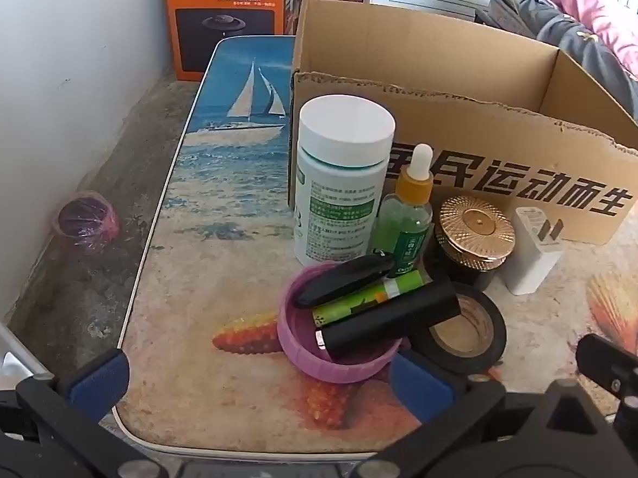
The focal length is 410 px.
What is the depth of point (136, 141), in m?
1.20
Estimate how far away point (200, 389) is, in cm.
21.5
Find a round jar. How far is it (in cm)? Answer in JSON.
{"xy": [345, 133], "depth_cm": 18.9}
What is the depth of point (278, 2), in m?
1.13
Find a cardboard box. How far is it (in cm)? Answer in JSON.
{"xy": [520, 128], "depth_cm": 21.2}
